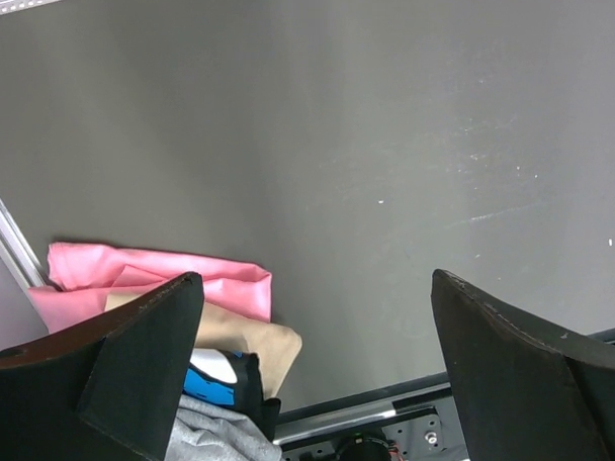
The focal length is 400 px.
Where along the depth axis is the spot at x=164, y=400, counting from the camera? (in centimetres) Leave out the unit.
11.4
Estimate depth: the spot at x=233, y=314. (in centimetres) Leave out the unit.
35.7
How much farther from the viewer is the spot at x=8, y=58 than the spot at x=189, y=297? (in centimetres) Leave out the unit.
16.0
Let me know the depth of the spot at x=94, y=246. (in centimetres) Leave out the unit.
34.9
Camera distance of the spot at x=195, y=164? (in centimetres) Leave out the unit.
33.7
